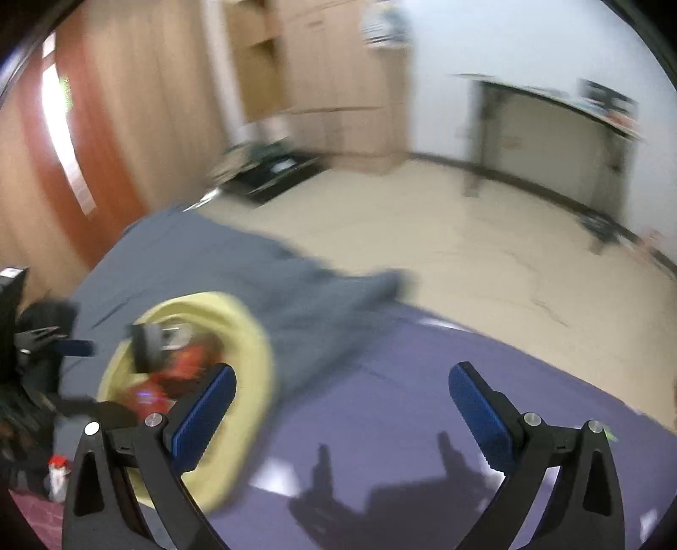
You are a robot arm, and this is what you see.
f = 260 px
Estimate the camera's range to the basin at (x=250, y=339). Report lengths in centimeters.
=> 28.5cm
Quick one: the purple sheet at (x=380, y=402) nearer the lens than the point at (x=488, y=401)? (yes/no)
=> No
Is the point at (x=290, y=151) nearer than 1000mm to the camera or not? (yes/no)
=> No
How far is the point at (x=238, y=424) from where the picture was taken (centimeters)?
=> 22.5cm
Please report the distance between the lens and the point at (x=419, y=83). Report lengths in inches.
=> 52.9in
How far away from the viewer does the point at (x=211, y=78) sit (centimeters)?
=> 135.6cm
